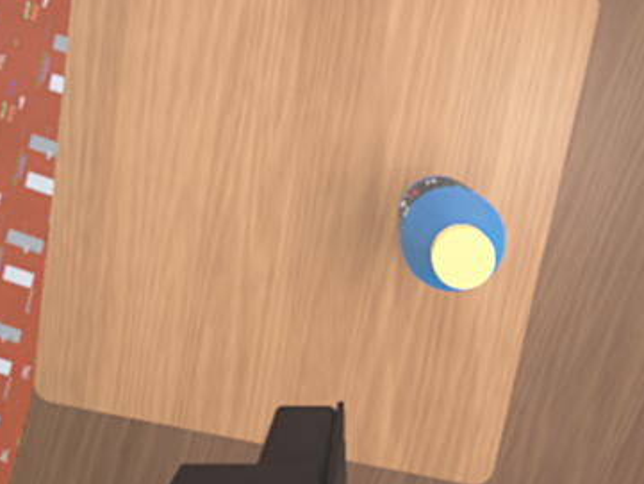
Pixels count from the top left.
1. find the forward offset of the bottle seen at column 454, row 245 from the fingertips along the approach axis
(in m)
0.161 meters or so.
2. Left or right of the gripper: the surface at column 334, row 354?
I'd say left.
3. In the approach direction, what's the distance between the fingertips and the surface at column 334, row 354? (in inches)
Close to 12.6 inches.
